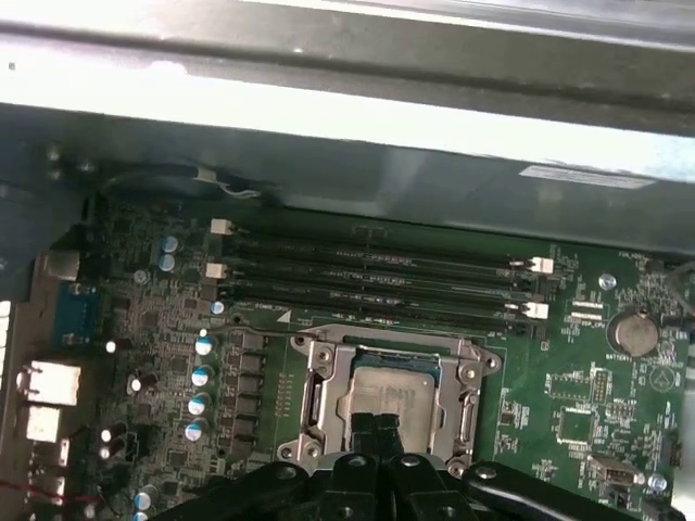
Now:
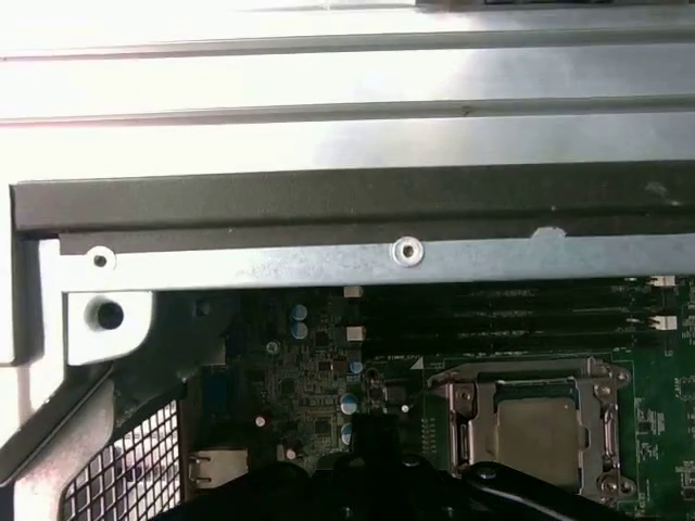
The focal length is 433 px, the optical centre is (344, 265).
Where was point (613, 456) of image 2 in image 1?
[466, 441]
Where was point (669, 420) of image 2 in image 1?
[533, 415]
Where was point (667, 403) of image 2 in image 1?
[534, 397]
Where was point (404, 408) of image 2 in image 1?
[263, 359]
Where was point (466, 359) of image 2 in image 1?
[334, 320]
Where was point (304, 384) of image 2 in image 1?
[168, 319]
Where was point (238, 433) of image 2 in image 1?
[86, 354]
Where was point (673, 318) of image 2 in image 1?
[545, 306]
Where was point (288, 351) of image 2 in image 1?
[157, 283]
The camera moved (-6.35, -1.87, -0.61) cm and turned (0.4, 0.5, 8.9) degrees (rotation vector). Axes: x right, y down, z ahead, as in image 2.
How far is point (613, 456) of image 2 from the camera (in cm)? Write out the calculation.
Match in image 1: (466, 441)
Lens distortion: small
With the camera's turn undone = (466, 441) rotated by (-0.4, -0.5, -8.9) degrees = (488, 423)
Shift in x = 488 - 613 = -125 px
Pixels from centre = 488 - 344 = 144 px
Depth = (focal length * move right - pixels from centre * move ahead) / shift = (433 * (-6.35) - 144 * (-0.61)) / (-125) = (-2749.55 - (-87.84)) / (-125) = -2661.71 / (-125) = 21.3 cm
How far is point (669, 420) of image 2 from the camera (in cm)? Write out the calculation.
Match in image 1: (533, 415)
Lens distortion: small
With the camera's turn undone = (533, 415) rotated by (-0.4, -0.5, -8.9) degrees = (550, 387)
Shift in x = 550 - 669 = -119 px
Pixels from centre = 550 - 344 = 206 px
Depth = (focal length * move right - pixels from centre * move ahead) / shift = (433 * (-6.35) - 206 * (-0.61)) / (-119) = (-2749.55 - (-125.66)) / (-119) = -2623.89 / (-119) = 22.0 cm
